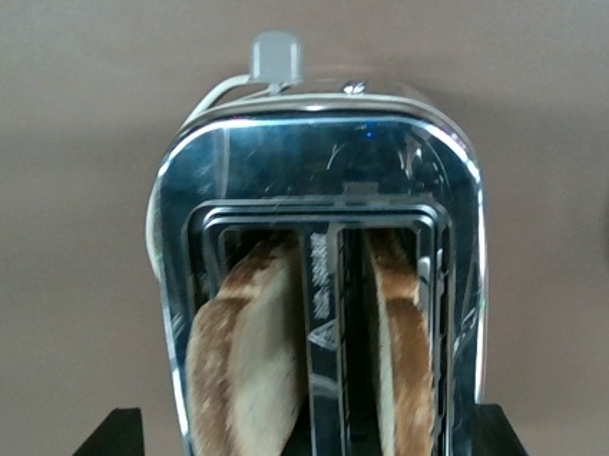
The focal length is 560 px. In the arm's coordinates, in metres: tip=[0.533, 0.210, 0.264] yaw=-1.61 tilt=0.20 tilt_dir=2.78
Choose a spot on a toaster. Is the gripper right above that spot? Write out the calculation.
Toaster: pixel (327, 161)
Where the gripper would land: (336, 285)
Error right in the image ~ -0.002 m
Error up in the image ~ 0.058 m
Image right, in the arm's axes = (cos(yaw), sin(yaw)) = (cos(-1.61), sin(-1.61)) = (-0.039, -0.999)
Image up, in the arm's axes = (-sin(yaw), cos(yaw)) = (0.999, -0.039)
Move = error right * image right + error up * image up = -0.002 * (-0.039, -0.999) + 0.058 * (0.999, -0.039) = (0.058, 0.000) m
Goal = tip + move = (0.533, 0.210) + (0.058, 0.000) = (0.591, 0.210) m
Distance to move = sqrt(0.058**2 + 0.000**2) = 0.058 m
Lined up (within 0.02 m)? 0.058 >= 0.02, so no
